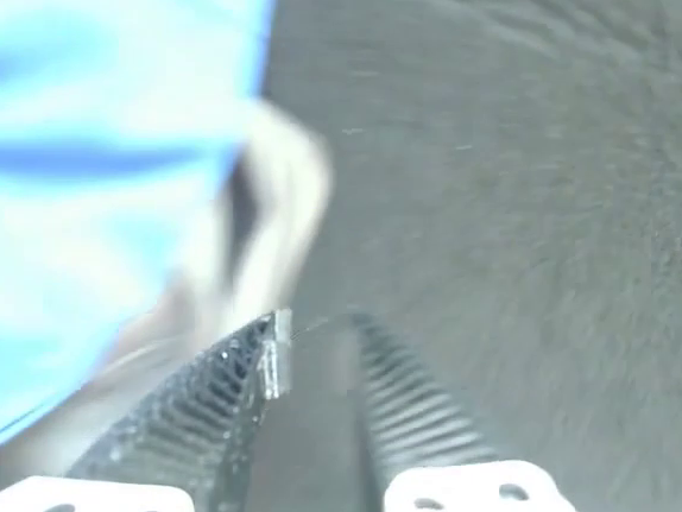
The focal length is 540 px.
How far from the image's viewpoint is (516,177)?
21.4 centimetres

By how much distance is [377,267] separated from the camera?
217 mm

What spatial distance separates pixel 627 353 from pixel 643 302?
0.071 feet

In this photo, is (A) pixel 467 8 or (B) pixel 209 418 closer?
(B) pixel 209 418

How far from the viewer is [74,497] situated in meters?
0.072

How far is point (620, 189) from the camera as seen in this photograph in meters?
0.217

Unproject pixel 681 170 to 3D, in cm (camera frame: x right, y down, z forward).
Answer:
(13.6, -3.4, 21.8)

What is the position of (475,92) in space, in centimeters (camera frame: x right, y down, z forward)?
(5.2, -6.3, 20.8)

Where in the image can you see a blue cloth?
[98,150]

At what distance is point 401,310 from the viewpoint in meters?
0.218

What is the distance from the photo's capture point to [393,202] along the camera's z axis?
214mm

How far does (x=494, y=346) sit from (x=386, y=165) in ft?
0.275

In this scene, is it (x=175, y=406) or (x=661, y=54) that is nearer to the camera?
(x=175, y=406)

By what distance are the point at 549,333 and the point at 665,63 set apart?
0.376ft

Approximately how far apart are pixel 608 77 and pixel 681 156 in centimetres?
4.4

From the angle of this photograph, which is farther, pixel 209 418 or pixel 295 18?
pixel 295 18

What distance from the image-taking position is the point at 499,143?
0.693 ft

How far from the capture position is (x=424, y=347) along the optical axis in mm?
219
